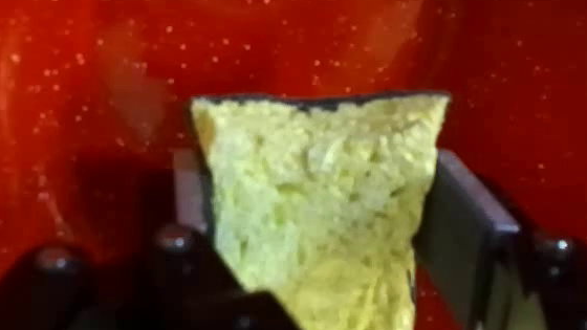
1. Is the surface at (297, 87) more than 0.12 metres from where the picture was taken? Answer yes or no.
Yes.
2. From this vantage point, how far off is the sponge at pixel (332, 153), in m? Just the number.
0.154
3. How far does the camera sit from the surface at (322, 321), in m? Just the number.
0.162
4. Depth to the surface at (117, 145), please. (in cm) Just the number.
18.5
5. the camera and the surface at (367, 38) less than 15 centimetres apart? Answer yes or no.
No.
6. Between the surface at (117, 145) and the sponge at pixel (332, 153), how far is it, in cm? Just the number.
6.0
